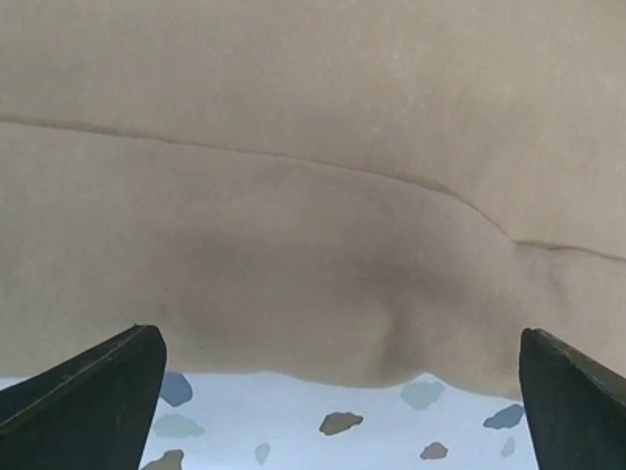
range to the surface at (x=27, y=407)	9.6 cm
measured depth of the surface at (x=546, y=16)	18.4 cm
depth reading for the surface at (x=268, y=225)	19.7 cm
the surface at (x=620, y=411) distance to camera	8.8 cm
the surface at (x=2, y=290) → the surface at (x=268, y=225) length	8.4 cm
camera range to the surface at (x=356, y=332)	20.8 cm
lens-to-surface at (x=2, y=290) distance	19.7 cm
